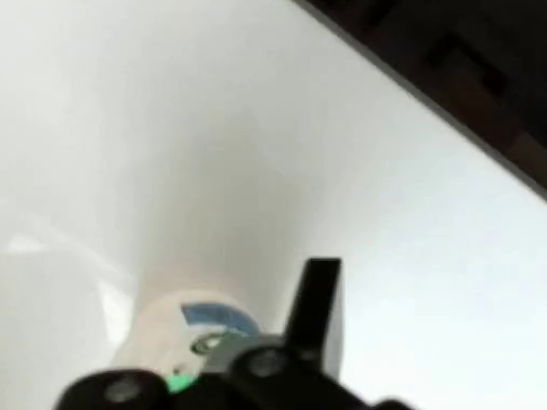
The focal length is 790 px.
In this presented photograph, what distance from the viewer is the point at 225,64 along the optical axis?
0.320 meters

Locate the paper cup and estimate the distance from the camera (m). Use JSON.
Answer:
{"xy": [159, 333], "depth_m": 0.319}

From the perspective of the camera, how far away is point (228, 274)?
13.97 inches

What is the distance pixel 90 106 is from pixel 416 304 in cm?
16.3

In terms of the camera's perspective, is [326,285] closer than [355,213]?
Yes

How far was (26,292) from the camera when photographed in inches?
14.15

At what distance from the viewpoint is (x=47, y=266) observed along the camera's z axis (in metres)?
0.355

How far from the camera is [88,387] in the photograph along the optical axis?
112mm

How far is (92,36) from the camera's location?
317mm

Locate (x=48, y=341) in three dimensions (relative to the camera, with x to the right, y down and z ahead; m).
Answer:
(-0.097, 0.060, 0.369)

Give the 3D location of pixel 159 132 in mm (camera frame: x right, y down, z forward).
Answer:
(-44, -29, 331)

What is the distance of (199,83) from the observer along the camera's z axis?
323 mm

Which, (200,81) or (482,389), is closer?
(200,81)

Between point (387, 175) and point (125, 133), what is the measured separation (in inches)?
4.25

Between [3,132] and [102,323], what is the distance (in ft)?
0.302

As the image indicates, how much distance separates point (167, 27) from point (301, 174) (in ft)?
0.259

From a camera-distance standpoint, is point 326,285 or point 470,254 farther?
point 470,254

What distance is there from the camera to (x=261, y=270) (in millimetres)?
354
